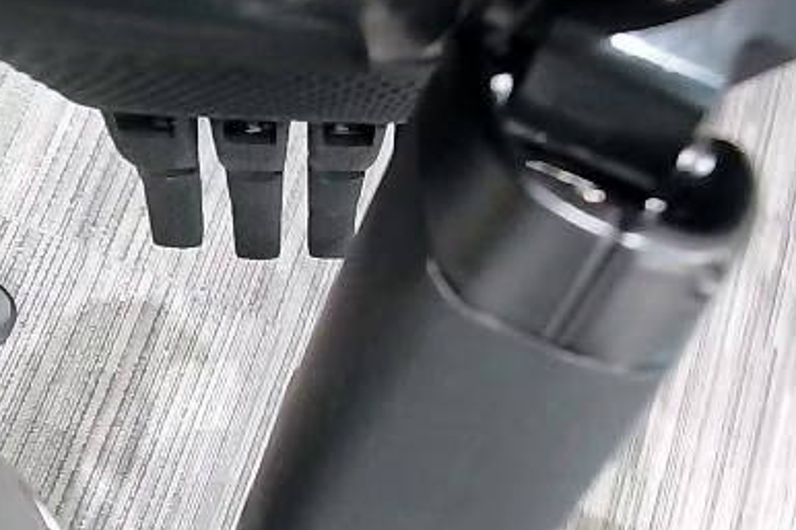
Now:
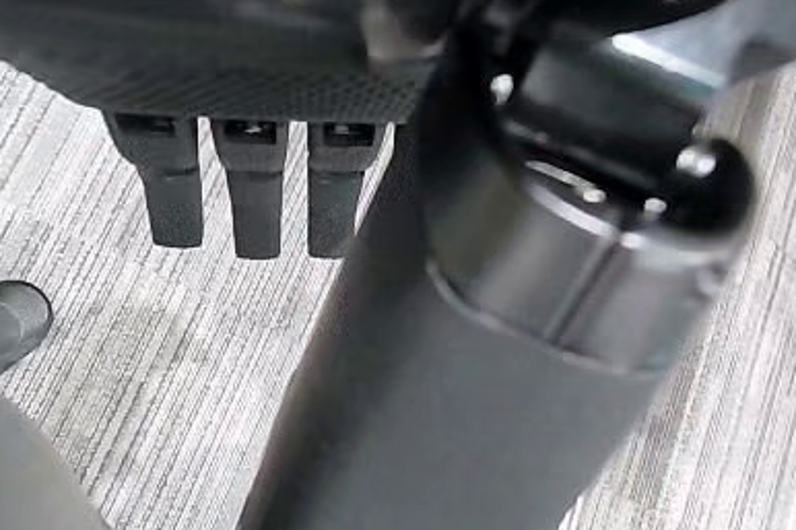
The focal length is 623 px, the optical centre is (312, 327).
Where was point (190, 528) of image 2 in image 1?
[173, 516]
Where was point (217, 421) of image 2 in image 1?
[201, 414]
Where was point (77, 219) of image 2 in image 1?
[34, 211]
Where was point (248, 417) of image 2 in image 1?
[225, 402]
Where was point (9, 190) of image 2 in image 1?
out of view
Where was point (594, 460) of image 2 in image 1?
on the gripper
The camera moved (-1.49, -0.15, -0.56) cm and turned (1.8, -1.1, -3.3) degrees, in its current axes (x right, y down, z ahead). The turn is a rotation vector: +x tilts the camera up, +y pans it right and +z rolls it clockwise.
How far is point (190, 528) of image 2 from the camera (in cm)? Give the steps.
Same point in image 1: (173, 516)
Lens distortion: small
Without the rotation = (173, 516) rotated by (-1.8, 1.1, 3.3) degrees = (173, 529)
Shift in x = 173 - 190 = -17 px
Pixels from centre = 173 - 312 = -139 px
Depth = (focal length * move right - pixels from centre * move ahead) / shift = (623 * (-1.49) - (-139) * (-0.56)) / (-17) = (-928.27 - 77.84) / (-17) = -1006.11 / (-17) = 59.2 cm
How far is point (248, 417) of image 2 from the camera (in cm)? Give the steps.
Same point in image 1: (225, 402)
Lens distortion: small
Without the rotation = (225, 402) rotated by (-1.8, 1.1, 3.3) degrees = (232, 417)
Shift in x = 232 - 248 = -16 px
Pixels from centre = 232 - 312 = -80 px
Depth = (focal length * move right - pixels from centre * move ahead) / shift = (623 * (-1.49) - (-80) * (-0.56)) / (-16) = (-928.27 - 44.8) / (-16) = -973.07 / (-16) = 60.8 cm
